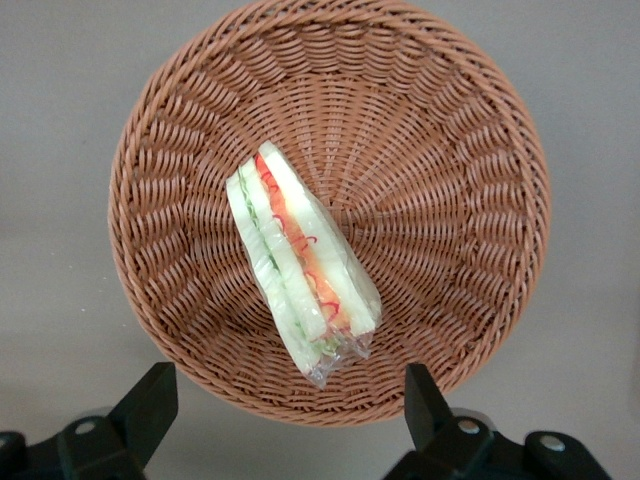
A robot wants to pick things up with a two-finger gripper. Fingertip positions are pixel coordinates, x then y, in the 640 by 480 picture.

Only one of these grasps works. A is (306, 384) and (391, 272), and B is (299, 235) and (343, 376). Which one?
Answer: A

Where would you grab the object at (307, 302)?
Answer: [[253, 318], [365, 241]]

